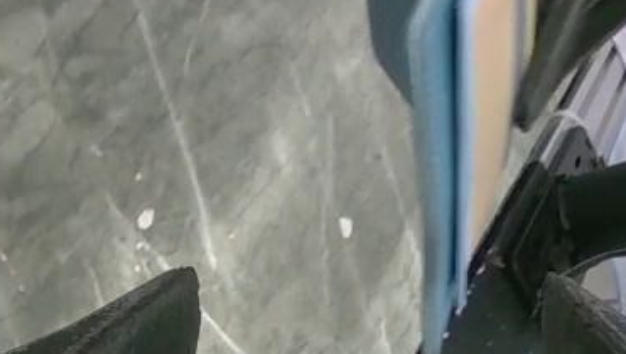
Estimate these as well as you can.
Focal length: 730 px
### distance camera the spot at (351,27)
Use metres.
0.391 m

### How far does the camera sit from the spot at (372,73)? Use metres.
0.390 m

### For my depth test, please say which of the spot at (532,314) and the spot at (115,149) is the farther object.
the spot at (532,314)

### Need to know the nearer one: the spot at (485,78) or the spot at (58,196).
the spot at (485,78)

### Say how far the spot at (532,314) is from the spot at (115,149). Use metres.
0.283 m

### Give me the direct distance from the spot at (351,27) to the spot at (58,196). Use metres.
0.198 m

### Depth reading at the spot at (417,233)? Use metres.
0.381 m

